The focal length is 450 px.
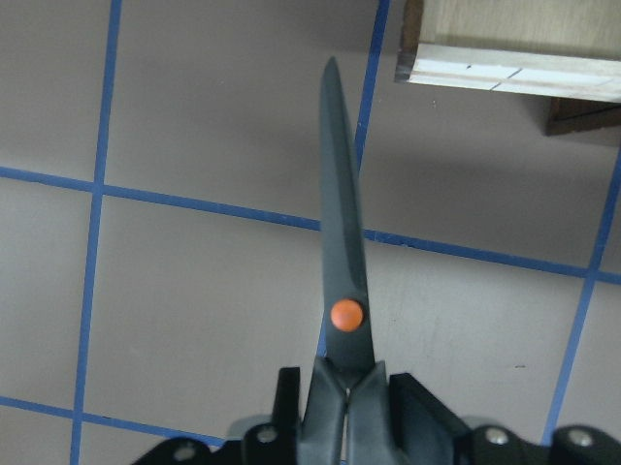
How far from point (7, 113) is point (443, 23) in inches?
16.13

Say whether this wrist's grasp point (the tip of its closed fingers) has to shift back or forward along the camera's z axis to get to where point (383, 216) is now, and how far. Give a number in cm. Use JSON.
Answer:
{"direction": "forward", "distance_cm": 26.6}

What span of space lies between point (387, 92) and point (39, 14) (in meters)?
0.33

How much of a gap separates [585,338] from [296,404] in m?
0.41

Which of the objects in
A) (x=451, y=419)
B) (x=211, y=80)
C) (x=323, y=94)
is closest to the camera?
(x=451, y=419)

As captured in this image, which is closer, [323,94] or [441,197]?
[323,94]

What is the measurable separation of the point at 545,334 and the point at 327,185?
0.38 metres

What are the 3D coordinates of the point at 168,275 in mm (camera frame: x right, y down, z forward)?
(-145, 43, 443)

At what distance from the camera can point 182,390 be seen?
0.46 metres

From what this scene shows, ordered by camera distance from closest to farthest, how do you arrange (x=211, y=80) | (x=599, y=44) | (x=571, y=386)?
(x=599, y=44)
(x=211, y=80)
(x=571, y=386)

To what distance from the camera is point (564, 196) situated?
0.42 meters

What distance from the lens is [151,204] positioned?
1.423ft

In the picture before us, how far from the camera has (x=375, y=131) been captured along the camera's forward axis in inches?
16.33

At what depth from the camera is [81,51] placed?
1.363 ft

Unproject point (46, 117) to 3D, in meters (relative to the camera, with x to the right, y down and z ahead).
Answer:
(-0.256, -0.109, 0.426)

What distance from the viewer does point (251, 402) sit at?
460 millimetres

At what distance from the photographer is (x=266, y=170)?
0.42 meters

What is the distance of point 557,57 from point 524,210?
0.21m

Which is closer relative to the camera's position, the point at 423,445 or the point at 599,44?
the point at 423,445

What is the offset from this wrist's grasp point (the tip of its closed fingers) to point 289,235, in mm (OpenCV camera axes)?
(-36, -54, 272)

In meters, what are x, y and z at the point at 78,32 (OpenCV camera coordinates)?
(-0.219, -0.185, 0.413)

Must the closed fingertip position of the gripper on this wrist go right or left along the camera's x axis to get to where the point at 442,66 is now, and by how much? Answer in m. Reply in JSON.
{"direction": "right", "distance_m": 0.062}

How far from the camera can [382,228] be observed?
42.8 cm

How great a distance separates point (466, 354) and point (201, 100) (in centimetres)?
35.3

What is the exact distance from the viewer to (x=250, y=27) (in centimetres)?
40.6

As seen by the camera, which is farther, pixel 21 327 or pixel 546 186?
pixel 21 327

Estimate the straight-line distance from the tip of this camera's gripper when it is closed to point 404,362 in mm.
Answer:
305
